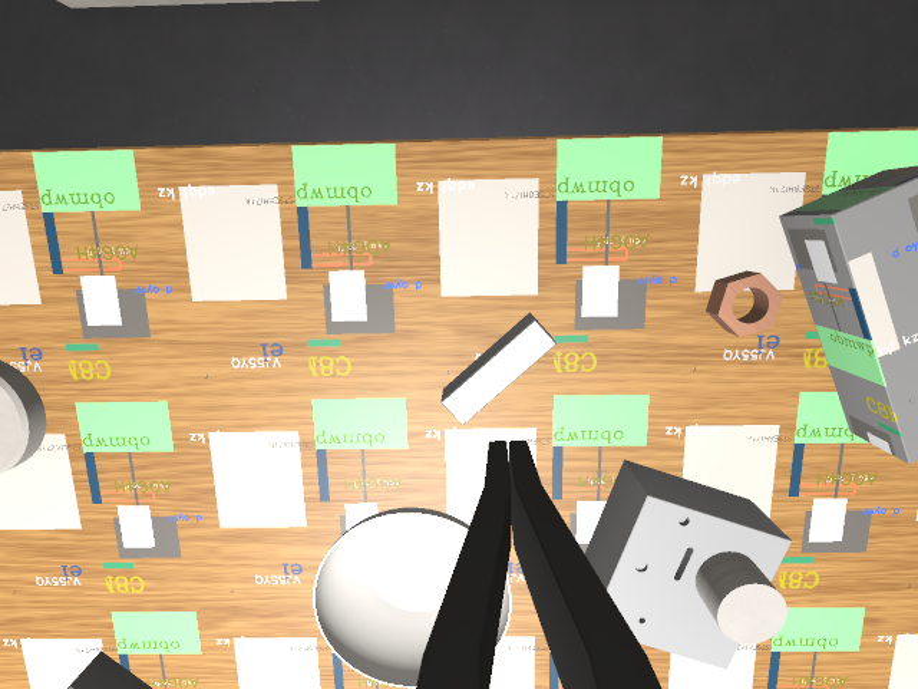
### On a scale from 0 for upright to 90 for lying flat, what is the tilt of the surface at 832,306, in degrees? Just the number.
0

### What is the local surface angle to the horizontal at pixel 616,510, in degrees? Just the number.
90

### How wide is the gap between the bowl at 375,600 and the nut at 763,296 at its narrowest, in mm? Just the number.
222

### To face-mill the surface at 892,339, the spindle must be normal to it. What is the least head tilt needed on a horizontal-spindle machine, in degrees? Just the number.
90

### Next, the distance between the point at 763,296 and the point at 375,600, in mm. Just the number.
367

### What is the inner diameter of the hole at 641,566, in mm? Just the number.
8

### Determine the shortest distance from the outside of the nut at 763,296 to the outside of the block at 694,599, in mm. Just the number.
114

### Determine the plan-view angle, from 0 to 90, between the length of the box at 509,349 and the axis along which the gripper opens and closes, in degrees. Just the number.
41

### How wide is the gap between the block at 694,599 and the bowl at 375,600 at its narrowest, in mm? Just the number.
53

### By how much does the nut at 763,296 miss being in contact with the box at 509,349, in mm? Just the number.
111

